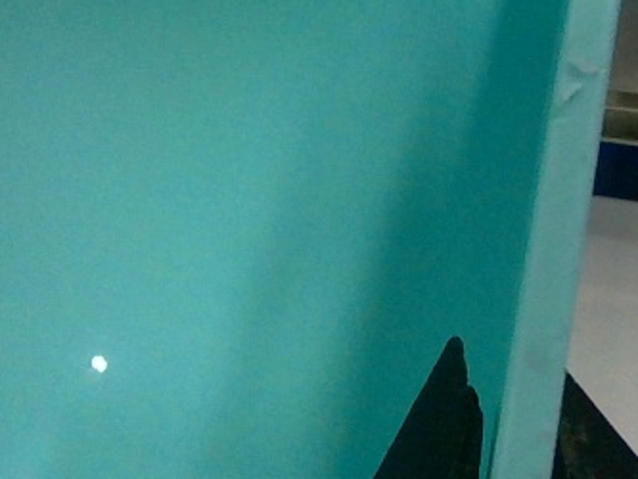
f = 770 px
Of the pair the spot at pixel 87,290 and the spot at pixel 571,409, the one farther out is the spot at pixel 87,290.
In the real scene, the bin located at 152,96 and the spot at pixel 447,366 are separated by 11.9 cm, point to point.
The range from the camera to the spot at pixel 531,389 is 7.6 cm.
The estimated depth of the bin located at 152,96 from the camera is 18.2 cm.
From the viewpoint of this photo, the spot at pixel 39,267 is 18.2 cm away.
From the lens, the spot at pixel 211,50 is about 18.0 cm away.
